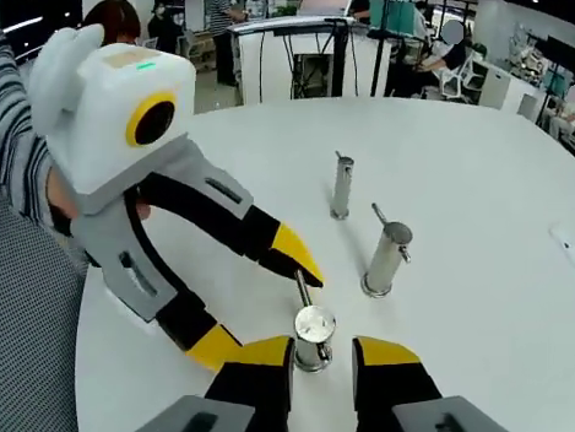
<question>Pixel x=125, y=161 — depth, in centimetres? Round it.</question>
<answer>Approximately 10 cm.</answer>
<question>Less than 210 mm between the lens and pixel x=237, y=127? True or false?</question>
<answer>False.</answer>
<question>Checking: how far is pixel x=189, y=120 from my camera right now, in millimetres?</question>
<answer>Approximately 122 mm.</answer>
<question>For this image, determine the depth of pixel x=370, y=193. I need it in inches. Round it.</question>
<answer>Approximately 11 in.</answer>
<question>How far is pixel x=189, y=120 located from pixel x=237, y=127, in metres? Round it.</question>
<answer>Approximately 0.30 m.</answer>
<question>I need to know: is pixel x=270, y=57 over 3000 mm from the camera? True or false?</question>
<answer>False.</answer>
